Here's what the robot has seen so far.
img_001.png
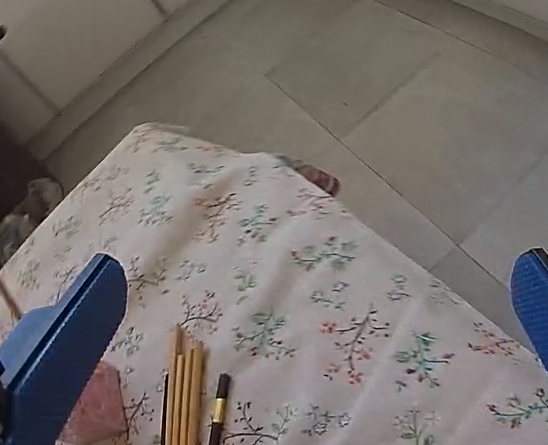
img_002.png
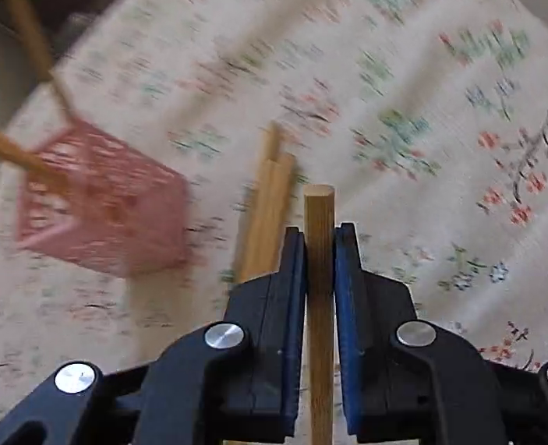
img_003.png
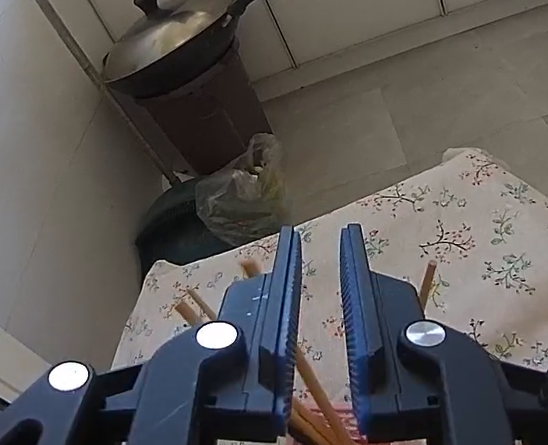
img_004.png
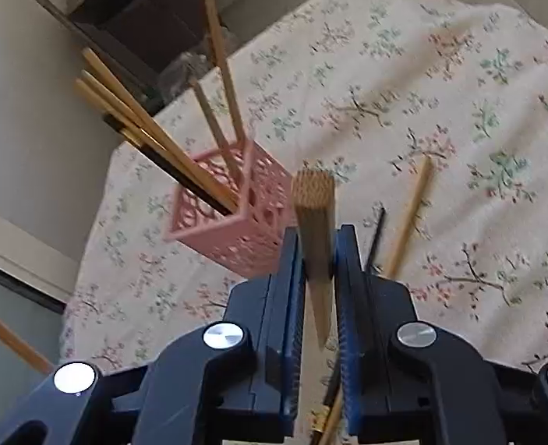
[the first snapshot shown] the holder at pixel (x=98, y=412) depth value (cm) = 37.2
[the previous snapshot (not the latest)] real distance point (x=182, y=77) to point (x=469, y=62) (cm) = 68.0
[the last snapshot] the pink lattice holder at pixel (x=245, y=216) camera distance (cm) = 31.7
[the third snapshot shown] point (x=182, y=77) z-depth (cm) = 85.5
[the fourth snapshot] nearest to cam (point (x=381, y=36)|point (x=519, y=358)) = point (x=519, y=358)
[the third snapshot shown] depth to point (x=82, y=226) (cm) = 84.6
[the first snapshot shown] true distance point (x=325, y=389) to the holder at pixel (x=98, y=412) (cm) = 19.6
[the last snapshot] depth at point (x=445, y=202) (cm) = 34.0
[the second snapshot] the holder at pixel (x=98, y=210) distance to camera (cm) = 26.6
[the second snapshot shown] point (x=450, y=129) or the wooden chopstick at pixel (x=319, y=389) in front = wooden chopstick at pixel (x=319, y=389)
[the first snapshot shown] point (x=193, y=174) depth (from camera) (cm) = 51.2
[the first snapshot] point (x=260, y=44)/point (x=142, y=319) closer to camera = point (x=142, y=319)
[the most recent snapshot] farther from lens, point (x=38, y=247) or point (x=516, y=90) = point (x=38, y=247)
